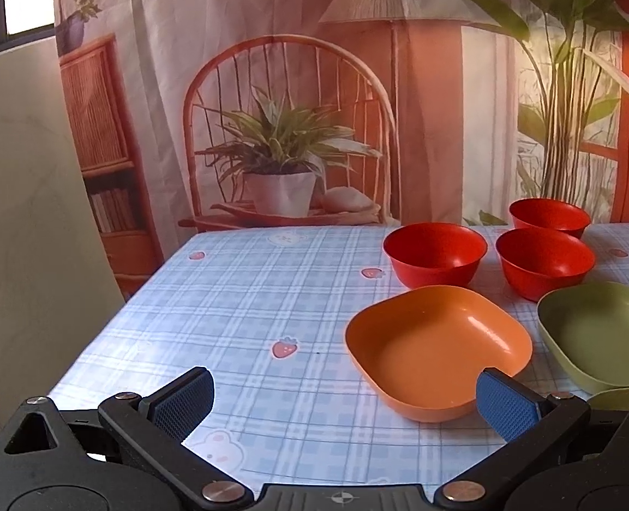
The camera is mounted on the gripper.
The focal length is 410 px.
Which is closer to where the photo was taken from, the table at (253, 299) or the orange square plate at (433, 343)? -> the orange square plate
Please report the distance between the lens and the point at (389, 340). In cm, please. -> about 35.9 cm
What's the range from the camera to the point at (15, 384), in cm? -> about 85.0 cm
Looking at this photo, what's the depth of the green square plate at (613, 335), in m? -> about 0.308 m
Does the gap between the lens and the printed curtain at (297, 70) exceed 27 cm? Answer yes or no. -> yes
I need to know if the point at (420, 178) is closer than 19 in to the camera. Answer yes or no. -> no
